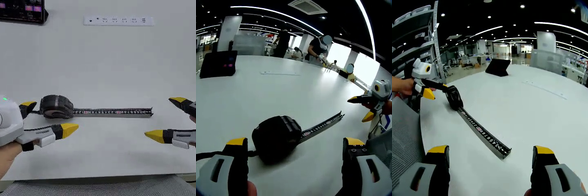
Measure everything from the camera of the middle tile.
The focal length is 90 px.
Please tell me the depth of pixel (337, 38) as seen from the camera.
A. 2.52m
B. 1.60m
C. 3.98m
C

For pixel (328, 87) and pixel (266, 87), how much farther from the camera is the first?
A. 0.15m
B. 0.06m
C. 0.24m
D. 0.10m
C

Report the point-to-point distance between pixel (328, 87) and pixel (354, 61).
A. 2.66m
B. 5.26m
B

Find the depth of pixel (322, 66).
A. 3.54m
B. 16.63m
C. 1.63m
D. 7.67m
C

For this image, determine the depth of pixel (318, 113).
A. 0.31m
B. 0.16m
C. 0.61m
A

Roughly how much farther back than pixel (367, 64) is pixel (354, 61)?
A. 1.08m
B. 0.62m
B

